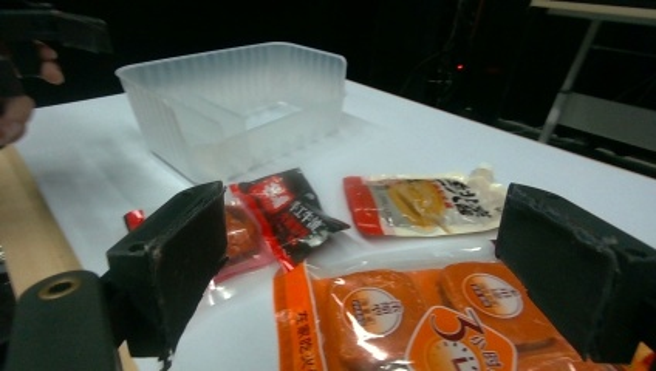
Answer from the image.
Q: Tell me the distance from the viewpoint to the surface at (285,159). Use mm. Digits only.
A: 387
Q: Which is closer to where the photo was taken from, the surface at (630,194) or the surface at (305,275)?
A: surface at (305,275)
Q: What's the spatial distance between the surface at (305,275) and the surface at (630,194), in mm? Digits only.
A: 368
